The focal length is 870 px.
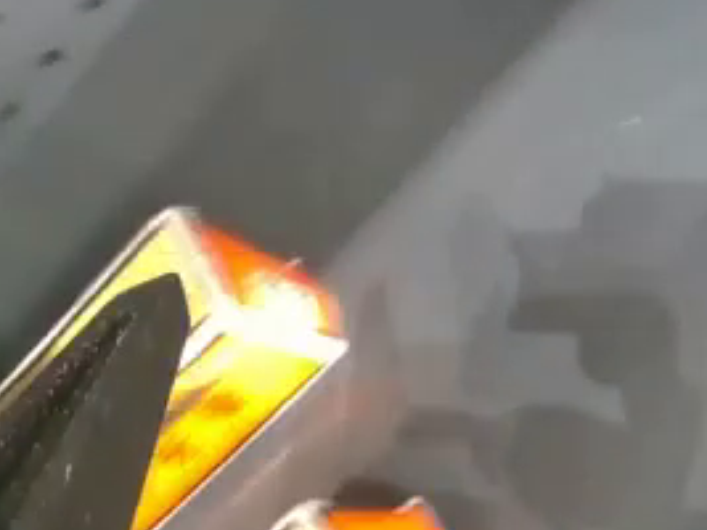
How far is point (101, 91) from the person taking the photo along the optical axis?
12.60 inches

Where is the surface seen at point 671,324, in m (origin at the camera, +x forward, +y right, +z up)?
(0.186, 0.071, -0.013)

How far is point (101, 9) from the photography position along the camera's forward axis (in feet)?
1.033

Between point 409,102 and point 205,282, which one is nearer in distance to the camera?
point 205,282

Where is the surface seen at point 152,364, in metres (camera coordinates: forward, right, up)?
(0.120, -0.027, -0.014)

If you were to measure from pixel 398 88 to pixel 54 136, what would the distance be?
0.458ft

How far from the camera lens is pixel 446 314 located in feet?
0.731

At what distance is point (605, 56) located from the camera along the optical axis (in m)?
0.218

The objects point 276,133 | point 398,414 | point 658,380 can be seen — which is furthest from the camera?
point 276,133

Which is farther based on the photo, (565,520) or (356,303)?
(356,303)

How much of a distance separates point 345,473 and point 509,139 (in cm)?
9.8

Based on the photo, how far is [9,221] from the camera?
13.10 inches

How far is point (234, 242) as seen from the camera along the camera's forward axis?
8.86 inches

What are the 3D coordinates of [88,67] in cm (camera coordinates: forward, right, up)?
(32.6, -9.2, 6.8)

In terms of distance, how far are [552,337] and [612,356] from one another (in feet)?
0.054

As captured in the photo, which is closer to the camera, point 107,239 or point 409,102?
point 409,102

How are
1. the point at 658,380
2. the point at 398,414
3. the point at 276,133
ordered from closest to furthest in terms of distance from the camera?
the point at 658,380 < the point at 398,414 < the point at 276,133

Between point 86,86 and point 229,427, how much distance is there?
0.151 m

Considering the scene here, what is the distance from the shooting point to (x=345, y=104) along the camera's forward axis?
265 millimetres

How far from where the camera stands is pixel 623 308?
7.63 inches

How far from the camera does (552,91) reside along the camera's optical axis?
225 millimetres

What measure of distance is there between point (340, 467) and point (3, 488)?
143 mm

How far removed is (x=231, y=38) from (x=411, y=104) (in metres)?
0.077
